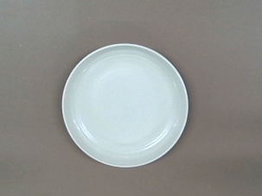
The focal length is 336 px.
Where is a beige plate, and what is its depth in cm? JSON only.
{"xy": [125, 104], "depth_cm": 54.4}
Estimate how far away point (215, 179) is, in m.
0.574
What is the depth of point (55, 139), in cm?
56.1
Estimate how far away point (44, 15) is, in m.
0.521
